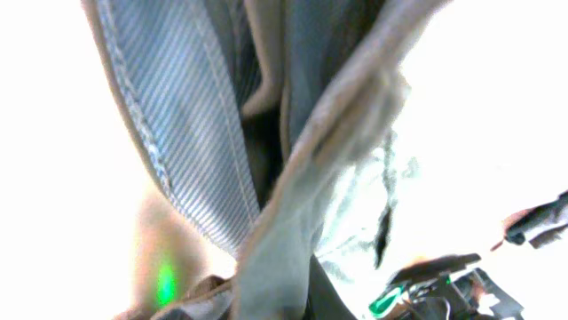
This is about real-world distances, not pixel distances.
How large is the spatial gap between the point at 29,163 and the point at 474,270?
0.74m

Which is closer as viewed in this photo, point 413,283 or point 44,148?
point 44,148

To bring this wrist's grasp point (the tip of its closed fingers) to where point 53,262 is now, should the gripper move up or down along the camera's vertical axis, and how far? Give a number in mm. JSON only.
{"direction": "down", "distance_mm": 27}

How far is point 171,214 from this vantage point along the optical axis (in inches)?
7.08

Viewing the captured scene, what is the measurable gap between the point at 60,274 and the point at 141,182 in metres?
0.09

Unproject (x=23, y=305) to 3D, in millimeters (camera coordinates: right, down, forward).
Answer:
(-172, 95, 187)

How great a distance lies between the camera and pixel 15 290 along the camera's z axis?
0.17 metres

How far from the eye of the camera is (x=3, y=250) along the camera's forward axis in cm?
15.0

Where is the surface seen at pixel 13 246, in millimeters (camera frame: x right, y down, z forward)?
(-144, 45, 151)

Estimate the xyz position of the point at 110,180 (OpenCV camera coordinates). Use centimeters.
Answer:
(-8.9, 1.0, 14.4)

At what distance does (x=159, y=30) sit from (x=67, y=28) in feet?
0.10

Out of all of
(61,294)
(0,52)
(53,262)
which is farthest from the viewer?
(61,294)

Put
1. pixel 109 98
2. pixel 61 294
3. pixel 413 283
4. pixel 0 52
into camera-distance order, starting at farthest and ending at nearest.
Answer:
pixel 413 283 → pixel 61 294 → pixel 109 98 → pixel 0 52

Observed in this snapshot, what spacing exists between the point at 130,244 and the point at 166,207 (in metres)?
0.04

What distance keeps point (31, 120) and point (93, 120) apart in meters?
0.02

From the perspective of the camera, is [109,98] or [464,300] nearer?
[109,98]

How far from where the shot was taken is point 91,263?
0.18 m

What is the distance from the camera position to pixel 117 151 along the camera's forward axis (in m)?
0.14

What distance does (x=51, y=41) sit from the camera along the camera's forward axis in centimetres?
9.6

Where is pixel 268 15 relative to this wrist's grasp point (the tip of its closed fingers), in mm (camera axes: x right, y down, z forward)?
(-6, -91, 19)

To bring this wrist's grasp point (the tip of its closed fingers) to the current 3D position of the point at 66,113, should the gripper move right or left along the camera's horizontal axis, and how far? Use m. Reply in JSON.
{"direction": "left", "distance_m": 0.087}

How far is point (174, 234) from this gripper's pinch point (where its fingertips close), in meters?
0.12

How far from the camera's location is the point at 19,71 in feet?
0.32

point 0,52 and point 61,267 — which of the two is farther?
point 61,267

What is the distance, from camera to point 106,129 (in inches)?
4.92

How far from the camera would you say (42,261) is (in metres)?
0.17

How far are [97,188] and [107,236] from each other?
43 mm
